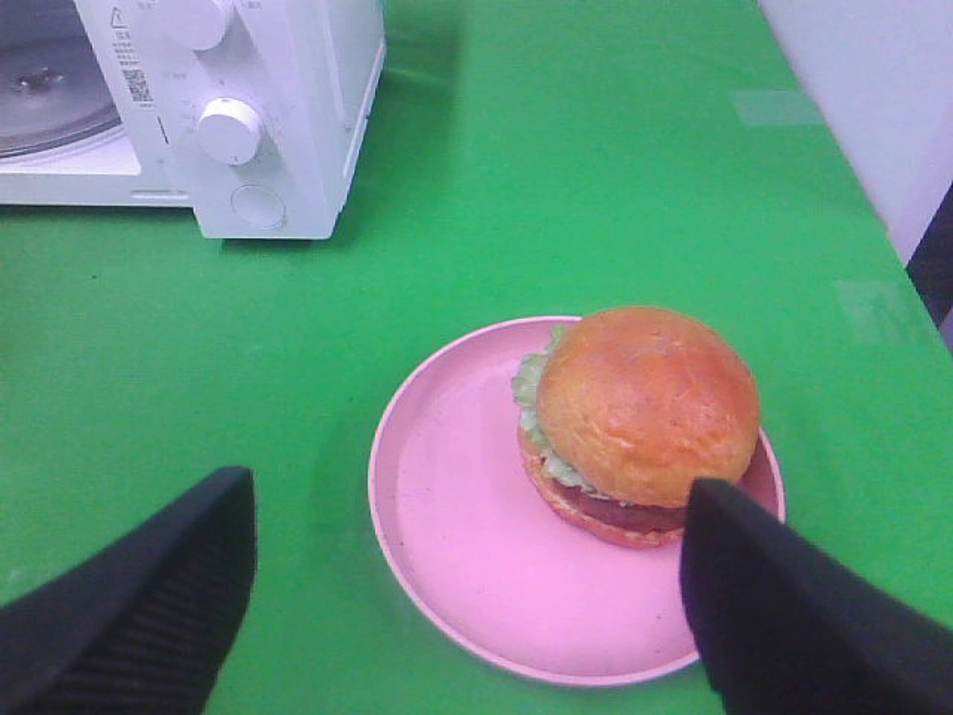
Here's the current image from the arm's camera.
Q1. Which way must you shift to be aligned with the burger: left or right?
A1. Right

Q2. Which way is the plate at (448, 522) from the fingertips, left or right, and how far, in m?
A2. 0.010 meters to the left

Q3. How far does the hand have to reach forward to get level with the plate, in m?
A3. 0.218 meters

